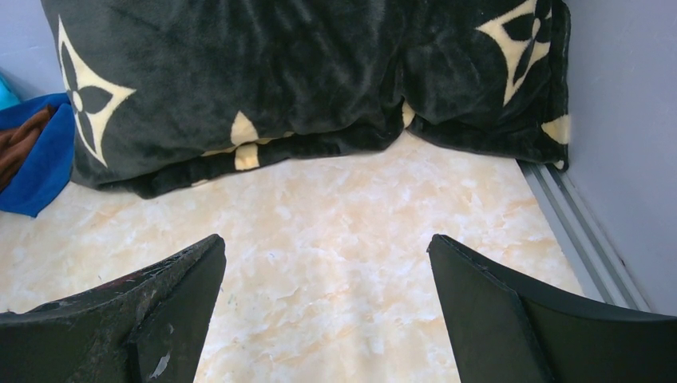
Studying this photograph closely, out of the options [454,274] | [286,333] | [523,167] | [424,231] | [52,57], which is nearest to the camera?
[454,274]

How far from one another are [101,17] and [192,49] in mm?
95

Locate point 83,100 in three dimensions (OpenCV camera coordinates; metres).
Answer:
(-0.288, -0.105, 0.385)

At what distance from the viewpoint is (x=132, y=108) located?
1.237 ft

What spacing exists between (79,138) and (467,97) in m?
0.490

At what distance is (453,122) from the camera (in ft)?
1.458

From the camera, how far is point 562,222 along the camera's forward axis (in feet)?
1.303

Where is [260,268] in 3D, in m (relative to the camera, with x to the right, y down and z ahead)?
(-0.088, 0.084, 0.388)

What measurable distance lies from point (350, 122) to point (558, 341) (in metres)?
0.380

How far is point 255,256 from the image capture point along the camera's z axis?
0.397 m

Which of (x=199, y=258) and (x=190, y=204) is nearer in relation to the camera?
(x=199, y=258)

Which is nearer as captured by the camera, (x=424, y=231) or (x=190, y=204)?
(x=424, y=231)

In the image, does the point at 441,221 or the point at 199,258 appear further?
the point at 441,221

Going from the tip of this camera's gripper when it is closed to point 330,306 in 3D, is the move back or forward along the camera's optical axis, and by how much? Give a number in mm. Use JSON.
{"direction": "forward", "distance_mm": 206}

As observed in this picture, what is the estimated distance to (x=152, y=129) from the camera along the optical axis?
0.392 metres

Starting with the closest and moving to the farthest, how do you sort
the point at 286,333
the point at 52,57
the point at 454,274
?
1. the point at 454,274
2. the point at 286,333
3. the point at 52,57

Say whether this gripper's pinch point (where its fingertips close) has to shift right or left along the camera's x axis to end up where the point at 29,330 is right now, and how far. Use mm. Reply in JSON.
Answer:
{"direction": "left", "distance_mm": 44}

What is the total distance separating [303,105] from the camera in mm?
396

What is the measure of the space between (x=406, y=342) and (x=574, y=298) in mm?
276

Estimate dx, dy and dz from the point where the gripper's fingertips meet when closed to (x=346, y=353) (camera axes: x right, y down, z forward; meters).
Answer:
(0.012, 0.132, 0.180)

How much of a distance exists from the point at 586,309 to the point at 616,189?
0.411 metres

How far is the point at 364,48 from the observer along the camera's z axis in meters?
0.363

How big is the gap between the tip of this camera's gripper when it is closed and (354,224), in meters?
0.257

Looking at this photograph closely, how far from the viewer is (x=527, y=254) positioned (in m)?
0.359

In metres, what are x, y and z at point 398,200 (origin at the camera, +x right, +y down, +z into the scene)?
(0.072, 0.008, 0.415)

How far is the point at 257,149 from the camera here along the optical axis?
459 millimetres

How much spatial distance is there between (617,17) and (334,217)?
36.2 cm
